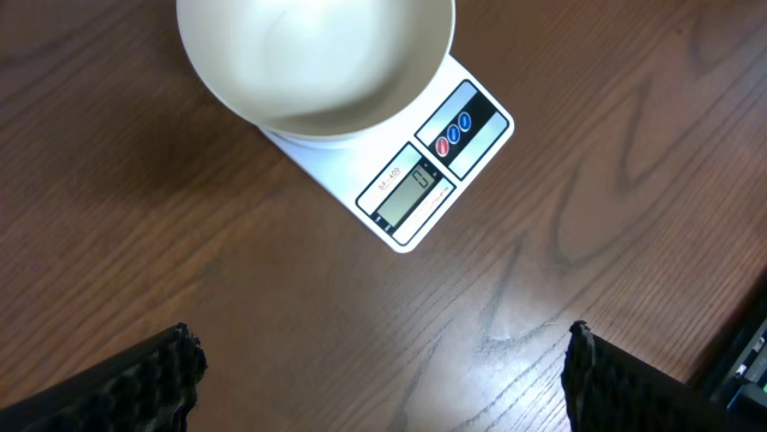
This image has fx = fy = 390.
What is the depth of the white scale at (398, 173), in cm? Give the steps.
Actual size ≈ 15.2 cm
Edge pixels: (333, 195), (455, 59)
Apparent size = sqrt((455 - 333)^2 + (195 - 59)^2) = 183 px
Distance = focal length * actual size / apparent size = 390 * 15.2 / 183 = 32.4 cm
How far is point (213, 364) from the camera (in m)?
0.31
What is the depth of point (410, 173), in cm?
31.7
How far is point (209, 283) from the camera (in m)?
0.32
